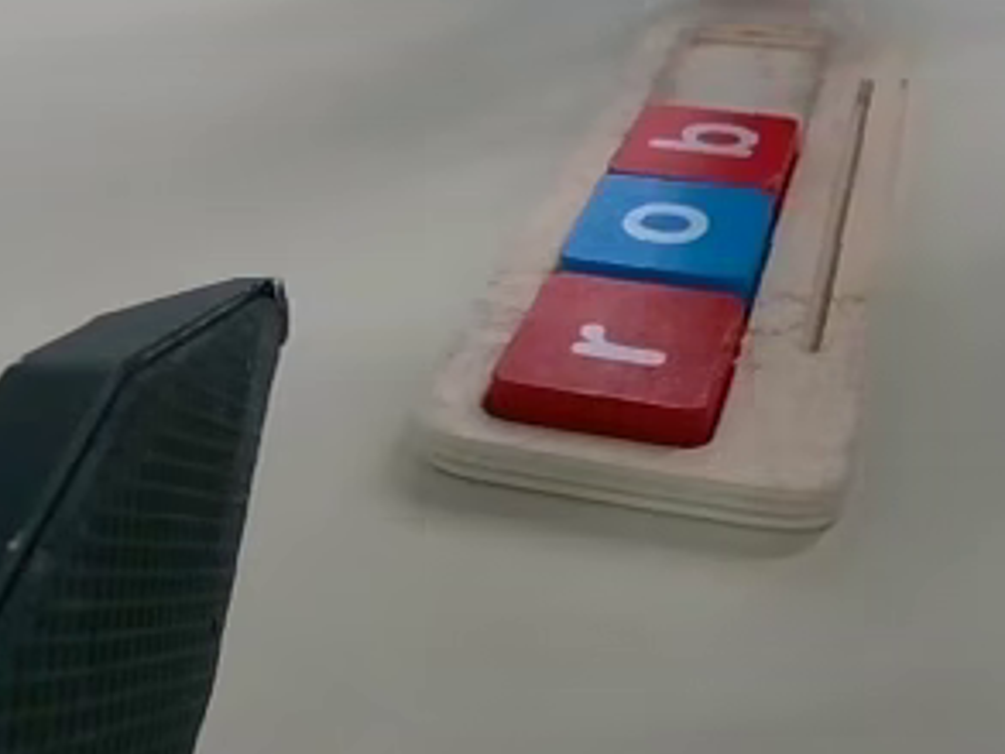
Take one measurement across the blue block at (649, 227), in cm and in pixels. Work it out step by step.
Real size ≈ 3.1 cm
Endpoints: (581, 217), (767, 247)
Size in the image = √((767 - 581)² + (247 - 217)²) = 188 px
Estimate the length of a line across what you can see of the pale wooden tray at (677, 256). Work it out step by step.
Real size ≈ 5.8 cm
Endpoints: (522, 230), (870, 290)
Size in the image = √((870 - 522)² + (290 - 230)²) = 353 px
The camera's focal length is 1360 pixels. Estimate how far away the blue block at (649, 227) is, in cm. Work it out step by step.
Depth = focal length × real size / size in the image = 1360 × 3.1 / 188 = 22.4 cm
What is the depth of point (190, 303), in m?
0.094
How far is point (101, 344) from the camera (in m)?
0.080
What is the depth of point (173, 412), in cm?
7.9
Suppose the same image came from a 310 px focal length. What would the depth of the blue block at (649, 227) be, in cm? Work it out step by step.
Depth = focal length × real size / size in the image = 310 × 3.1 / 188 = 5.1 cm
